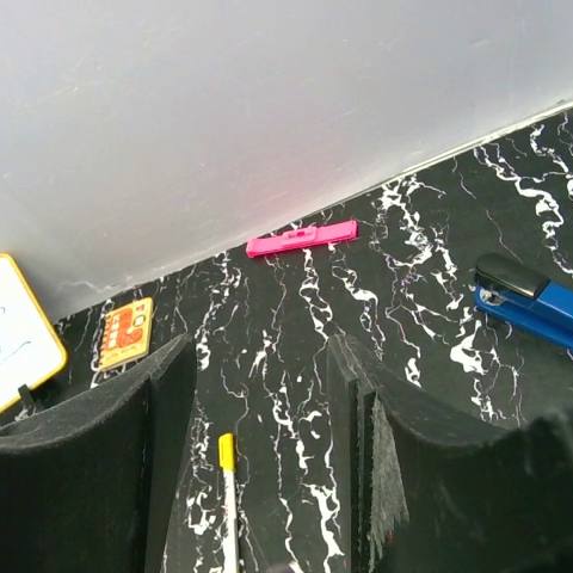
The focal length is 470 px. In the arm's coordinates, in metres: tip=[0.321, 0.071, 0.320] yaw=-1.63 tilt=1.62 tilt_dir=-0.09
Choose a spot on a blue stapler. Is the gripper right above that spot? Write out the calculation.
Blue stapler: at (515, 293)
Going straight down, the gripper lands at: (450, 555)
Error right in the picture ≈ 0.112 m
Error up in the picture ≈ 0.181 m
Picture right, in the arm's axes = (cos(yaw), sin(yaw)) = (cos(-1.63), sin(-1.63)) = (-0.059, -0.998)
Picture up, in the arm's axes = (-sin(yaw), cos(yaw)) = (0.998, -0.059)
Move = error right * picture right + error up * picture up = 0.112 * (-0.059, -0.998) + 0.181 * (0.998, -0.059) = (0.174, -0.122) m
New position = tip + move = (0.321, 0.071) + (0.174, -0.122) = (0.495, -0.051) m
Length of the move = sqrt(0.174^2 + (-0.122)^2) = 0.213 m
Lined up (within 0.02 m)? 0.213 >= 0.02, so no
